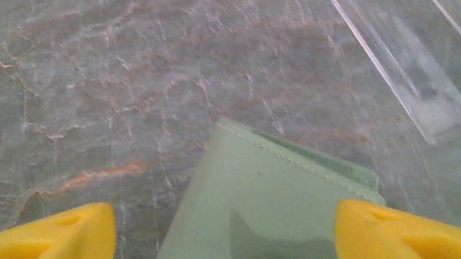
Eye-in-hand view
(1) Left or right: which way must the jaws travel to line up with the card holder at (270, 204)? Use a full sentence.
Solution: With the gripper as reference, the card holder at (270, 204) sits to the right.
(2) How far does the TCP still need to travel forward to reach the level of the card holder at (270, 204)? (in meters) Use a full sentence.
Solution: In the gripper's forward direction, the gap from the tips to the card holder at (270, 204) measures 0.036 meters.
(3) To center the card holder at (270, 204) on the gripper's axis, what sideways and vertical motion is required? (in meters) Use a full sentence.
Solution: To center the card holder at (270, 204) on the tool axis, the gripper moves 0.020 meters to the right and 0.032 meters down.
